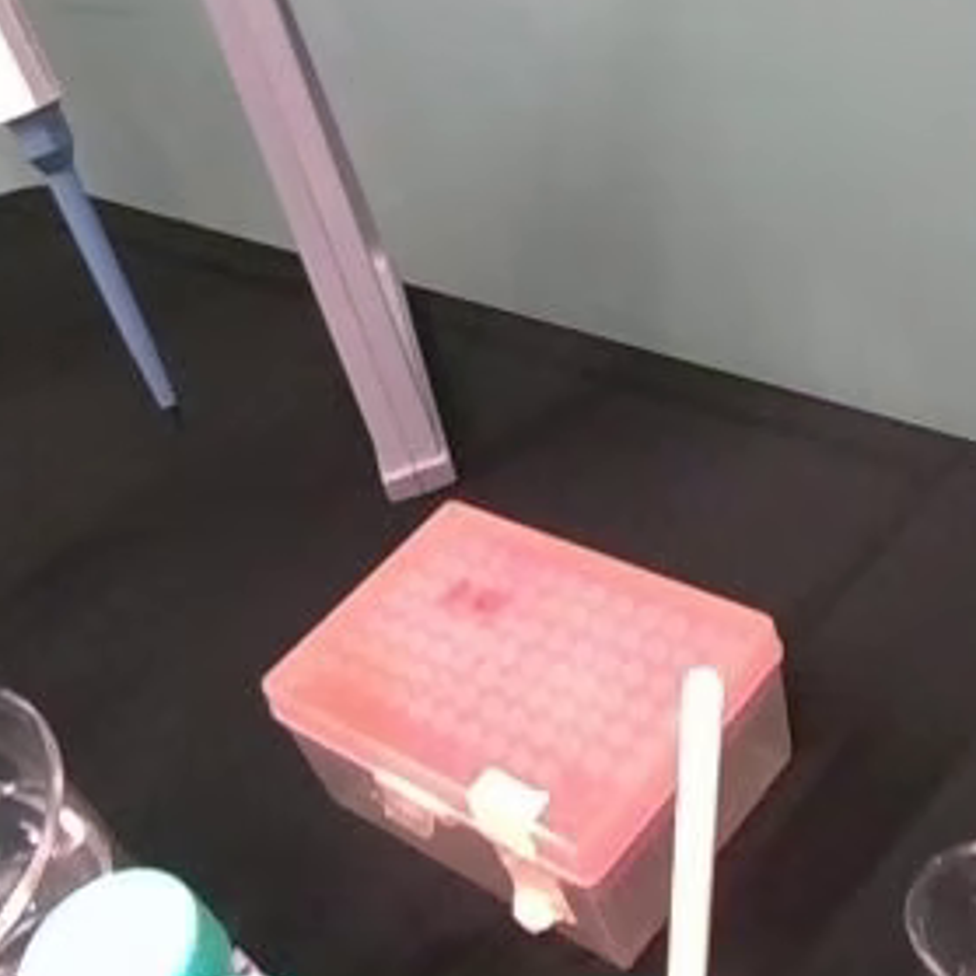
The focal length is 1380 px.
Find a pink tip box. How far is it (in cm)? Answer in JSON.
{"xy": [477, 697], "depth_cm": 35.1}
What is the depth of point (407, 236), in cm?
109.3
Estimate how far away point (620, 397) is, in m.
0.516
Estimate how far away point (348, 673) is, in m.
0.369
